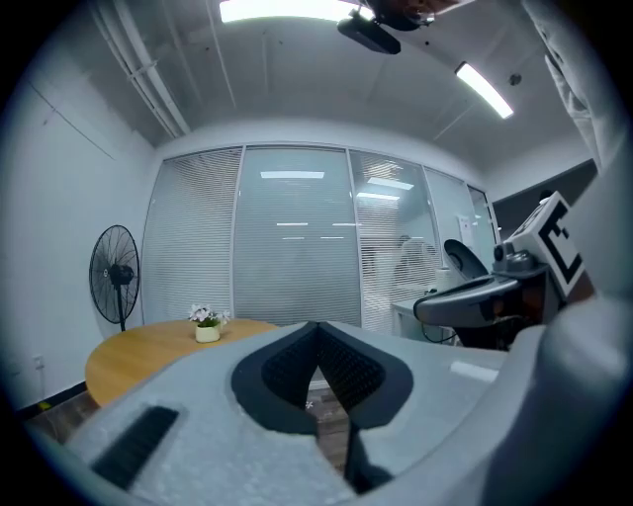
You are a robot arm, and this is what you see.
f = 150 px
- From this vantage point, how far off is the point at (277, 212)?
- about 1.229 meters
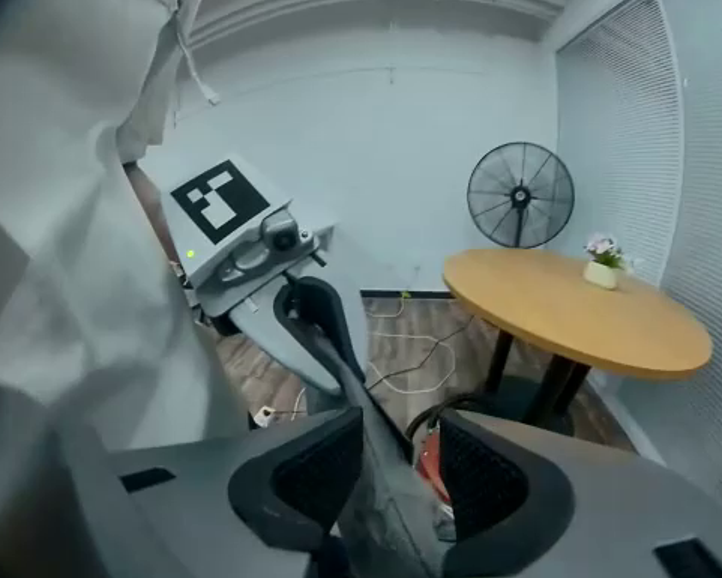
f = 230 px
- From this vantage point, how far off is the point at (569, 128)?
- about 0.999 meters
